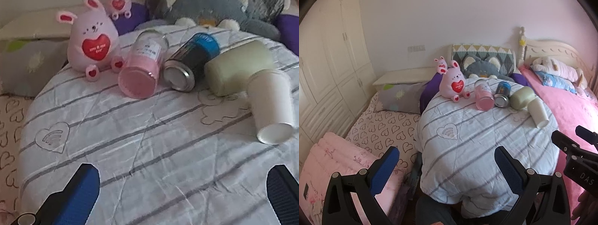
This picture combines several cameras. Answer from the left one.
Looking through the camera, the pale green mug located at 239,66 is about 0.391 meters away.
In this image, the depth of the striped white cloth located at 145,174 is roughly 0.319 meters.
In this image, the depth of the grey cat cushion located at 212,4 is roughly 1.005 meters.
